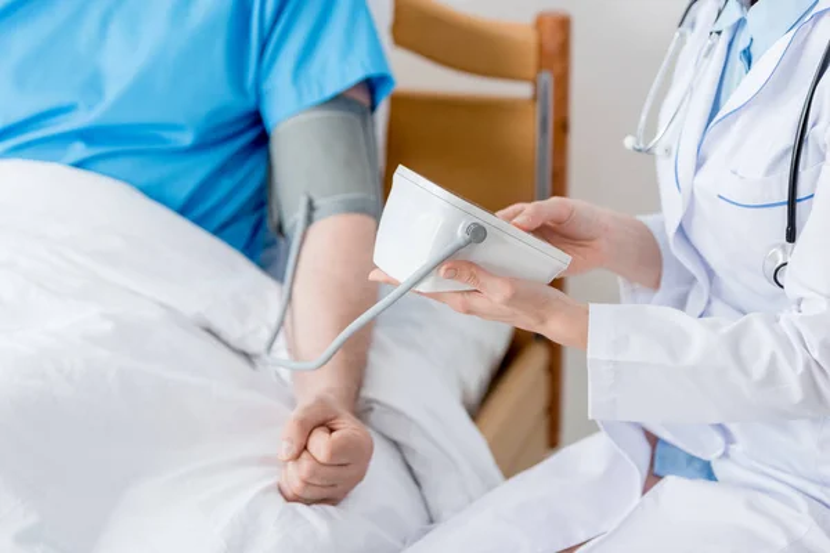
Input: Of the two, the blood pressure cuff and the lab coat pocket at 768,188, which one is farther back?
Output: The blood pressure cuff
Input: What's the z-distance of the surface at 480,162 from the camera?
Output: 2.2 m
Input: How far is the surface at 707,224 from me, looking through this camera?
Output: 1.5 m
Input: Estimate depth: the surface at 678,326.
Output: 1.4 m
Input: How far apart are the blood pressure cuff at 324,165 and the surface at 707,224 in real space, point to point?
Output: 0.5 m
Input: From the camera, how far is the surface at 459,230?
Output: 1.3 m
